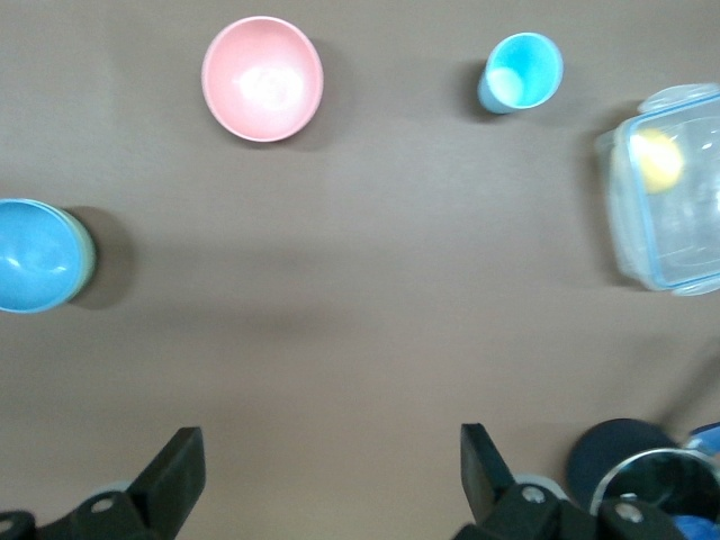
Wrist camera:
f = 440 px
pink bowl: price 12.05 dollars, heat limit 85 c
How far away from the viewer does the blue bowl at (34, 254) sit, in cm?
56.0cm
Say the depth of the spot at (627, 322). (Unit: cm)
58.5cm
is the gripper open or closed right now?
the gripper is open, with its two black fingers spread well apart.
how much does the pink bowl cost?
the pink bowl costs 12.05 dollars.
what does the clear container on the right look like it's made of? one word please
plastic
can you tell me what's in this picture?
a pair of black gripper fingers is over a grey-brown surface with a pink bowl, stacked bowls with a blue one on top, a light blue cup, a clear lidded container with something yellow inside, and a dark cylindrical object with a shiny rim.
